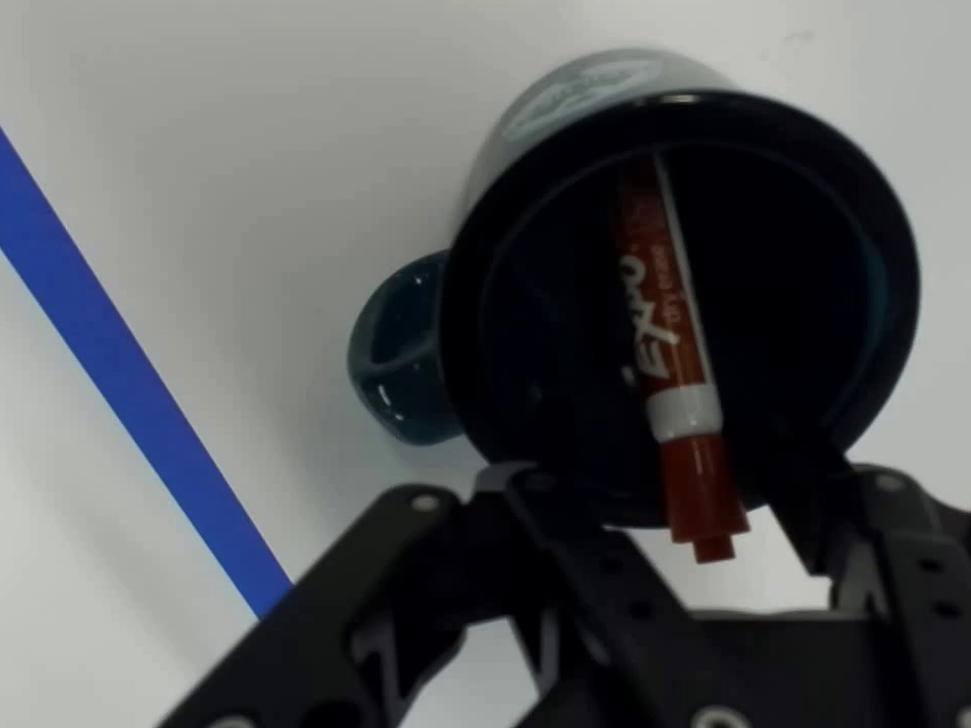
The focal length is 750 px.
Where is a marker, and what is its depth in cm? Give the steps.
Location: (663, 292)
Edges: (636, 369), (707, 354)
Size in the image = √((707 - 636)² + (369 - 354)²) = 73 px
Actual size ≈ 1.6 cm
Depth = focal length · actual size / size in the image = 750 · 1.6 / 73 = 16.4 cm
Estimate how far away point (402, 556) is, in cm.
10.5
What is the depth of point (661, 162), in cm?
18.0
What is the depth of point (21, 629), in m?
0.338
